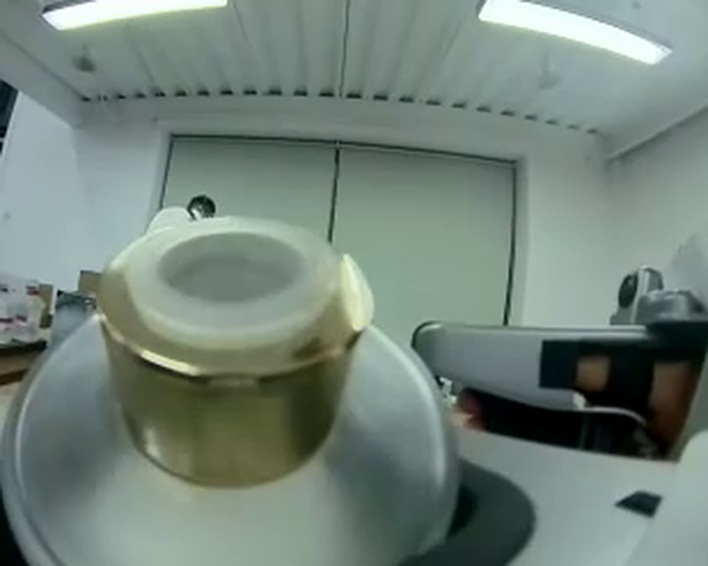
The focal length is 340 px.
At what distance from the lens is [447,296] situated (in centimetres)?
328.6

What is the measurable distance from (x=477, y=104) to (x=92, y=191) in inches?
148.11

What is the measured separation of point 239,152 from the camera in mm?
3055

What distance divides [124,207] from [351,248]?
2198mm

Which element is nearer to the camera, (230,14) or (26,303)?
(230,14)

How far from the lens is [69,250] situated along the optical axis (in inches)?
103.70

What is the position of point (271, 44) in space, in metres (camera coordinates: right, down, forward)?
(-0.473, -1.717, 2.130)

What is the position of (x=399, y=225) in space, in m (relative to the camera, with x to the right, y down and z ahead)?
(0.418, -0.505, 3.229)

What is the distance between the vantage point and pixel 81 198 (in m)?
2.655

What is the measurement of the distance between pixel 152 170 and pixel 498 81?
3.106 metres

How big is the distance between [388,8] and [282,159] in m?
1.653

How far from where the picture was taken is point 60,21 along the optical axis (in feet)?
3.744

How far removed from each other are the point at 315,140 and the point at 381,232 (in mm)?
1055

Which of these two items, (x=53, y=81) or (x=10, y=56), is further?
(x=53, y=81)

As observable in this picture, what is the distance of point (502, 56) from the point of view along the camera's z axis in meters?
2.262

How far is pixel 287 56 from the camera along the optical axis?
2280 millimetres

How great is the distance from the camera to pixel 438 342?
0.168 m

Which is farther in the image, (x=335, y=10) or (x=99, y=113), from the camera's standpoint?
(x=99, y=113)

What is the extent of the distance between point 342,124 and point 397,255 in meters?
1.249

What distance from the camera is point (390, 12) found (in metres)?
1.872

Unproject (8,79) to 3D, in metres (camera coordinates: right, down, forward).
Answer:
(-2.713, -1.745, 1.578)

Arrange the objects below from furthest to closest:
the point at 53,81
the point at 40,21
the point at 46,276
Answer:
the point at 46,276 → the point at 53,81 → the point at 40,21

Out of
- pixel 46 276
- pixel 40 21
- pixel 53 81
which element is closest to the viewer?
pixel 40 21
